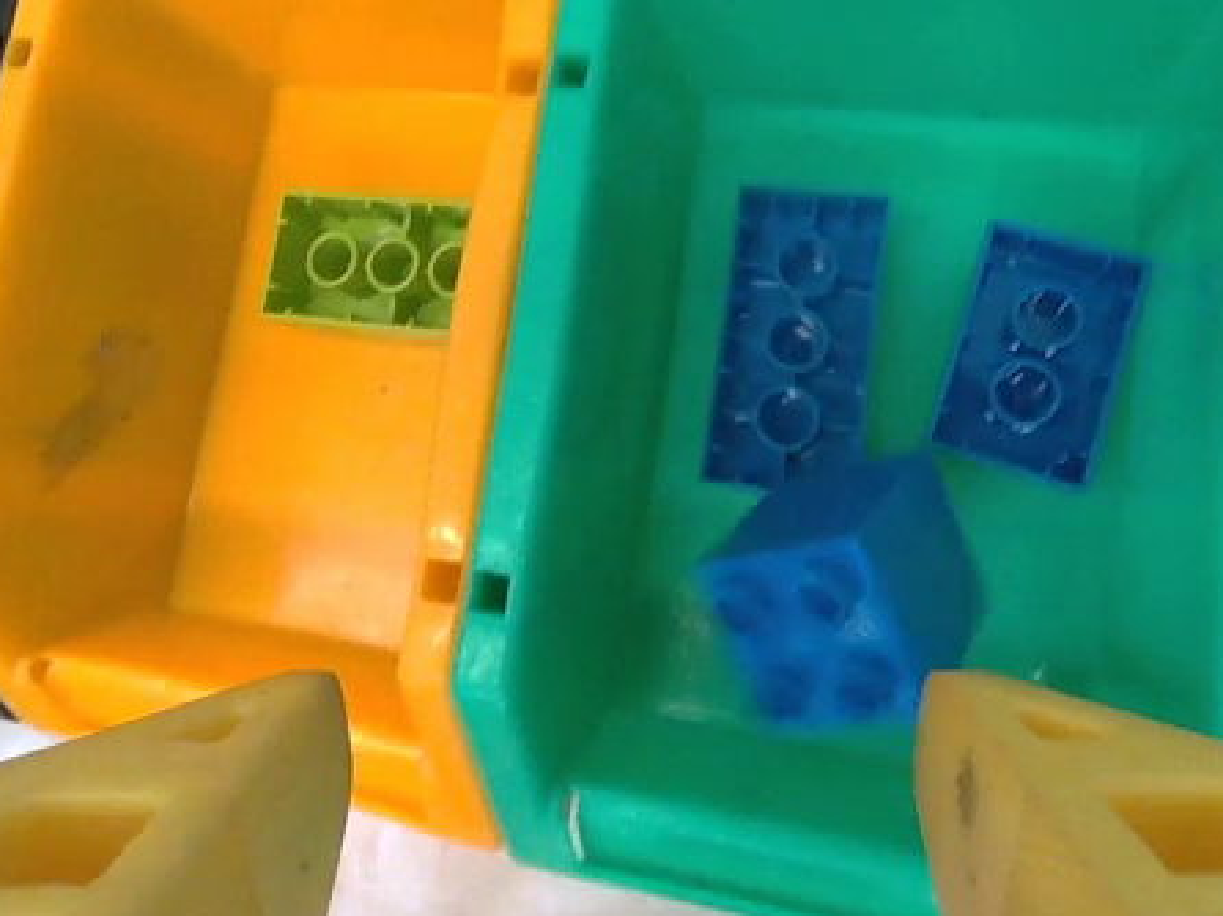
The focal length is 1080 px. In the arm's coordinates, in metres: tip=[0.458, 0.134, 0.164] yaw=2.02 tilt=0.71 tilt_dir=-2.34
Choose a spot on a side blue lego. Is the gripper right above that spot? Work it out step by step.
Side blue lego: pixel (793, 368)
Where the gripper would land: (787, 641)
Gap right in the image ≈ -0.001 m
Gap up in the image ≈ 0.051 m
Image right, in the arm's axes = (cos(yaw), sin(yaw)) = (cos(2.02), sin(2.02)) = (-0.434, 0.901)
Image up, in the arm's axes = (-sin(yaw), cos(yaw)) = (-0.901, -0.434)
Move = gap right × image right + gap up × image up = -0.001 × (-0.434, 0.901) + 0.051 × (-0.901, -0.434) = (-0.046, -0.023) m
Goal = tip + move = (0.458, 0.134) + (-0.046, -0.023) = (0.412, 0.111) m
Length of the move = √((-0.046)² + (-0.023)²) = 0.051 m
Lined up (within 0.02 m)? 0.051 ≥ 0.02, so no
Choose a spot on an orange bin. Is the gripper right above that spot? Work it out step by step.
Orange bin: pixel (176, 492)
Where the gripper would land: (787, 641)
Gap right in the image ≈ -0.159 m
Gap up in the image ≈ 0.030 m
Image right, in the arm's axes = (cos(yaw), sin(yaw)) = (cos(2.02), sin(2.02)) = (-0.434, 0.901)
Image up, in the arm's axes = (-sin(yaw), cos(yaw)) = (-0.901, -0.434)
Move = gap right × image right + gap up × image up = -0.159 × (-0.434, 0.901) + 0.030 × (-0.901, -0.434) = (0.042, -0.156) m
Goal = tip + move = (0.458, 0.134) + (0.042, -0.156) = (0.500, -0.022) m
Length of the move = √(0.042² + (-0.156)²) = 0.162 m
Lined up (within 0.02 m)? 0.162 ≥ 0.02, so no
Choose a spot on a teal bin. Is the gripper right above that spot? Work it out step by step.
Teal bin: pixel (1092, 72)
Where the gripper would land: (787, 641)
Gap right in the image ≈ 0.061 m
Gap up in the image ≈ 0.106 m
Image right, in the arm's axes = (cos(yaw), sin(yaw)) = (cos(2.02), sin(2.02)) = (-0.434, 0.901)
Image up, in the arm's axes = (-sin(yaw), cos(yaw)) = (-0.901, -0.434)
Move = gap right × image right + gap up × image up = 0.061 × (-0.434, 0.901) + 0.106 × (-0.901, -0.434) = (-0.122, 0.009) m
Goal = tip + move = (0.458, 0.134) + (-0.122, 0.009) = (0.336, 0.143) m
Length of the move = √((-0.122)² + 0.009²) = 0.122 m
Lined up (within 0.02 m)? 0.122 ≥ 0.02, so no
